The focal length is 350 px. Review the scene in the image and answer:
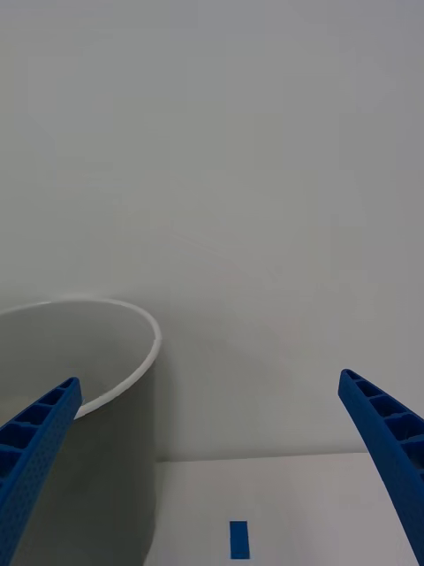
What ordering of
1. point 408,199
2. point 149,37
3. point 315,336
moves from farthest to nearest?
point 315,336
point 408,199
point 149,37

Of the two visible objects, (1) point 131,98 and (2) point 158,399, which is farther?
(2) point 158,399

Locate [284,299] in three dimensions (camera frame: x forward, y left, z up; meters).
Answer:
(0.381, -0.084, -0.015)

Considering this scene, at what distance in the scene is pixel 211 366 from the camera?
411 mm

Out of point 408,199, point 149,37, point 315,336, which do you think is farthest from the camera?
point 315,336

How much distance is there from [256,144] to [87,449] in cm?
28.6

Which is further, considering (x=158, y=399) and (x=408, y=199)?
(x=158, y=399)

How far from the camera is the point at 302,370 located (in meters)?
0.41

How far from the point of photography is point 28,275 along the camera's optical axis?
365mm

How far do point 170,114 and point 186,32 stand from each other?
0.07m

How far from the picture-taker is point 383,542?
35.2cm

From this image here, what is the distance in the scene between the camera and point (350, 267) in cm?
36.8

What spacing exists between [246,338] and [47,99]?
30.8 centimetres

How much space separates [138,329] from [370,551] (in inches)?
12.67

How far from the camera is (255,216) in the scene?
0.35 meters

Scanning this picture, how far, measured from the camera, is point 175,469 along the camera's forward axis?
1.453ft

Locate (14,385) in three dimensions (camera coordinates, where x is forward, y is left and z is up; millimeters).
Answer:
(362, 204, -105)

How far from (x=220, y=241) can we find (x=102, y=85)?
177 millimetres

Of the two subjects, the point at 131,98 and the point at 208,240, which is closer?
the point at 131,98

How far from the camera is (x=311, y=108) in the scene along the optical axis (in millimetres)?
310

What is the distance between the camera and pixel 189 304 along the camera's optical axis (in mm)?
381

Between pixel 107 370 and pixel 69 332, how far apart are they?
0.06m

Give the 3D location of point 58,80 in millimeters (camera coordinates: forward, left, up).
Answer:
(302, 132, 180)
